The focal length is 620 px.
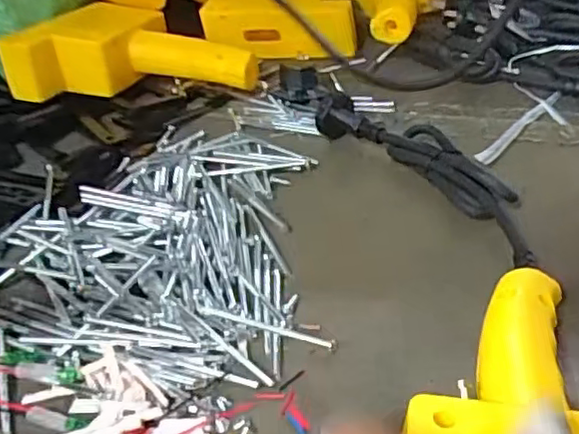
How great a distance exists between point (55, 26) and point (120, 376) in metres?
0.318

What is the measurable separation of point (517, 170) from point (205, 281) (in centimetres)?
20.4

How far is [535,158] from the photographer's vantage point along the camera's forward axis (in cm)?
39.8

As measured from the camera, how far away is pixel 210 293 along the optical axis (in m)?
0.348

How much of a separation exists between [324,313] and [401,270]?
0.171 ft

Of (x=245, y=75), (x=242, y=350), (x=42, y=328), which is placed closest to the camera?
(x=242, y=350)

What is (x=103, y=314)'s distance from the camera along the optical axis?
352mm

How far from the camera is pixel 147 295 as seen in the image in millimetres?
356

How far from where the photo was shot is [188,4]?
635 mm

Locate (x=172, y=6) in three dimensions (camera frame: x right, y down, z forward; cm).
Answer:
(-9.5, -18.7, 63.4)

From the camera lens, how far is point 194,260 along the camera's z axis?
37.0cm

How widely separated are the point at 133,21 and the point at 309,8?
146 millimetres

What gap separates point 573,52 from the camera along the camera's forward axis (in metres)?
0.470

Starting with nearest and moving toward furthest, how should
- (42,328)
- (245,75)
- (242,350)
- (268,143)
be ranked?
(242,350), (42,328), (268,143), (245,75)

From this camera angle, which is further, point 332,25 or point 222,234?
point 332,25

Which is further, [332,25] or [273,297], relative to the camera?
[332,25]

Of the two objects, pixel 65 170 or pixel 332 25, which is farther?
pixel 332 25

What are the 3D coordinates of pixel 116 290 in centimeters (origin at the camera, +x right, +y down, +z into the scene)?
(-8.6, 4.0, 36.1)

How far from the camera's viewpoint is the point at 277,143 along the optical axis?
470 mm

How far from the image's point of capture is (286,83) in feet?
1.683

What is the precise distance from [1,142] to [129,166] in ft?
0.396

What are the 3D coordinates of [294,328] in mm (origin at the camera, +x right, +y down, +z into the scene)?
(4, 57, 323)

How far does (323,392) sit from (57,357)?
0.135 meters
